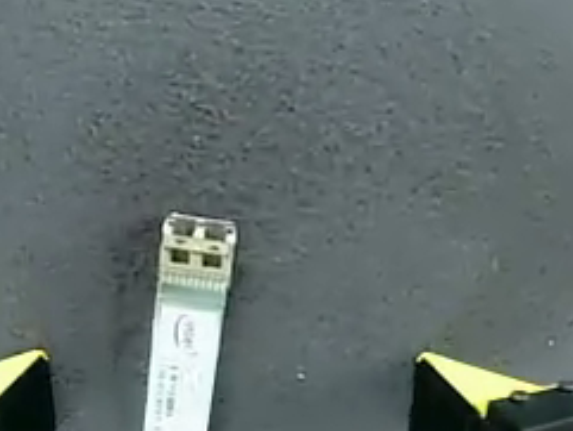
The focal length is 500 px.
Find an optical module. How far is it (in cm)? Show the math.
Pixel: (186, 367)
Endpoints: (154, 336), (220, 346)
Apparent span = sqrt((220 - 154)**2 + (346 - 336)**2) = 67 px
Physical span ~ 1.3 cm
Depth = focal length * physical span / apparent span = 500 * 1.3 / 67 = 9.7 cm
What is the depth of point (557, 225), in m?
0.098
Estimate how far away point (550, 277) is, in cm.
9.8
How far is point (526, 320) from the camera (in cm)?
9.8
